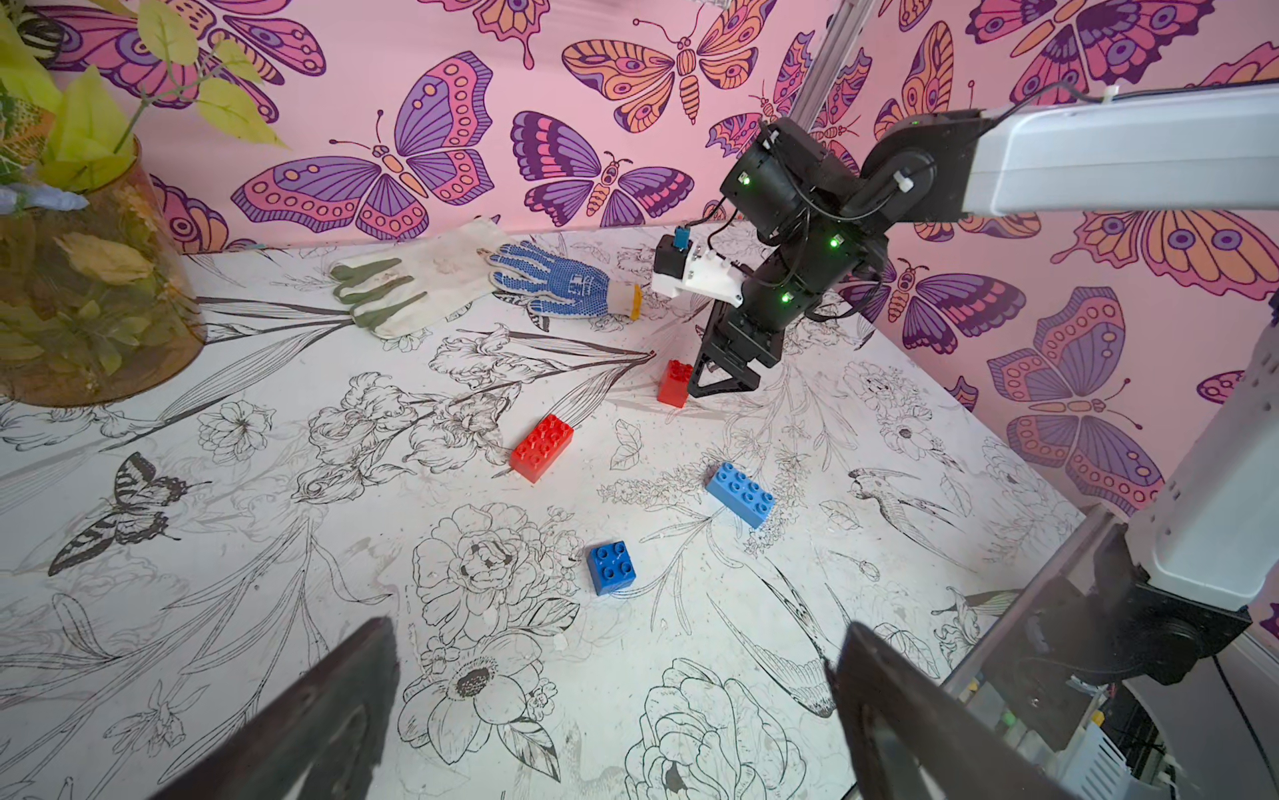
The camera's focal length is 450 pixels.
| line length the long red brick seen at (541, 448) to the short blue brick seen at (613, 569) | 12.7 centimeters. |
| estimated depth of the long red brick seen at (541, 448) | 43.4 centimeters. |
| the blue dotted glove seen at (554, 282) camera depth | 63.3 centimeters. |
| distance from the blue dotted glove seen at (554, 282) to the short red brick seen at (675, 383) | 23.1 centimeters. |
